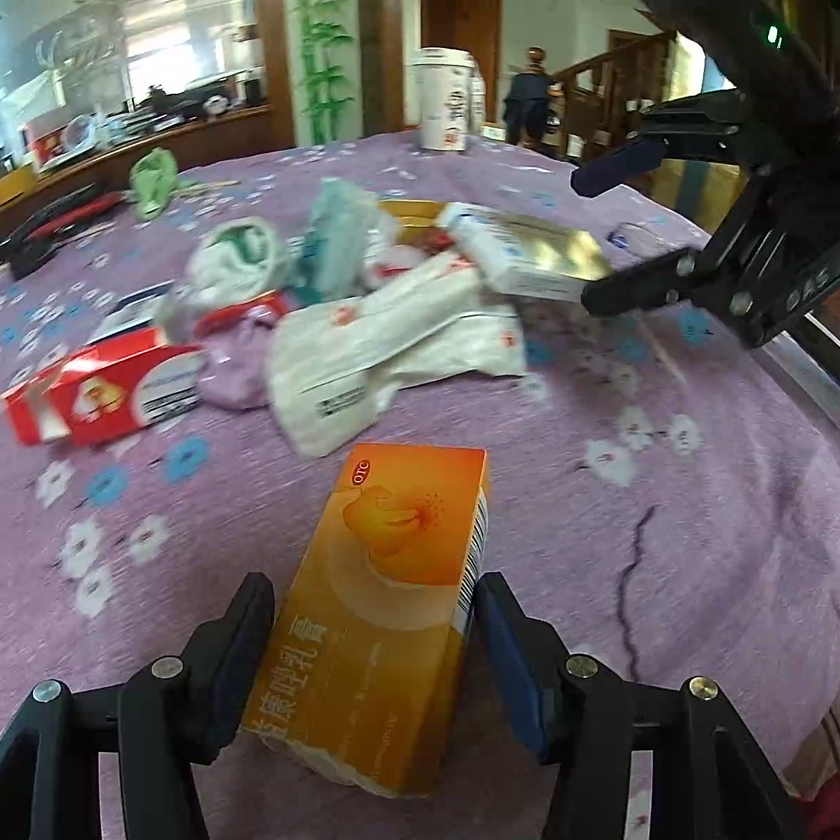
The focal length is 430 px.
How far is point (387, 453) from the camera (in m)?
0.135
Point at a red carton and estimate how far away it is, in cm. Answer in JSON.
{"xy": [103, 399], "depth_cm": 15.5}
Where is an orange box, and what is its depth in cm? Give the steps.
Pixel: (385, 607)
Opposite edges: (293, 578), (467, 634)
Span in the image = √((467 − 293)² + (634 − 578)²) = 183 px
Actual span ≈ 4.6 cm
Depth = focal length × actual span / span in the image = 430 × 4.6 / 183 = 10.8 cm
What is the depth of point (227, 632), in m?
0.084
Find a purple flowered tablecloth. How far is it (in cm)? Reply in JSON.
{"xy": [695, 508], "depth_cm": 15.0}
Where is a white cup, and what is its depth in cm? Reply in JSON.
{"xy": [443, 99], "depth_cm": 46.2}
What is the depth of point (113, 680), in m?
0.116
